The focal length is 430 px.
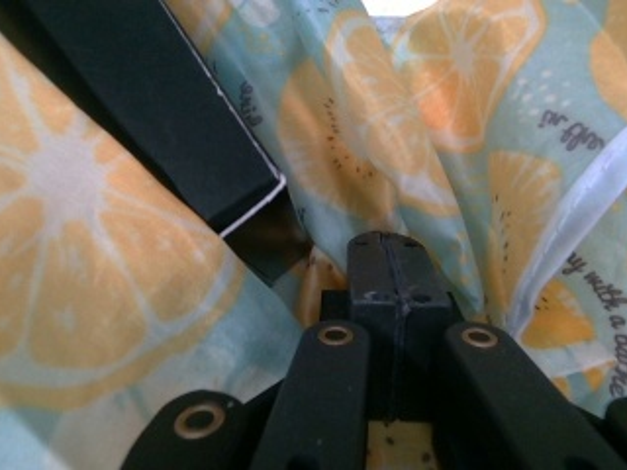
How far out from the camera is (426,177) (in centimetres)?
9.4

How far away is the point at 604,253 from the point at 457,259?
0.162 ft

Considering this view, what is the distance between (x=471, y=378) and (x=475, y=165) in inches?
2.24

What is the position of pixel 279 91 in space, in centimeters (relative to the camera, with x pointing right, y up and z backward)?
(-1.0, 4.3, -12.7)

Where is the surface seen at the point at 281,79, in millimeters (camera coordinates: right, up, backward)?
(-9, 46, -126)

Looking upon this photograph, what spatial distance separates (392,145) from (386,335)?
0.043 metres

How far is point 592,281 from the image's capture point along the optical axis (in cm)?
11.1

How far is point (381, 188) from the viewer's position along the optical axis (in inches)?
3.92

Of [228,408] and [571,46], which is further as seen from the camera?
[571,46]

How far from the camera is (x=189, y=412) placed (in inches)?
2.28

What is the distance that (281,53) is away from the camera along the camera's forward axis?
125mm

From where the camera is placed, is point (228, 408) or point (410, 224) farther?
point (410, 224)

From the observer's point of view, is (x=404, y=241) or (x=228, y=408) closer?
(x=228, y=408)

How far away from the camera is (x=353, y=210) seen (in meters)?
0.105

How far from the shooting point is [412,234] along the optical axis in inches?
3.92

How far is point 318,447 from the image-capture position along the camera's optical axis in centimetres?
4.9

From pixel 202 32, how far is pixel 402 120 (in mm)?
65

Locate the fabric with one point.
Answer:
(434,128)
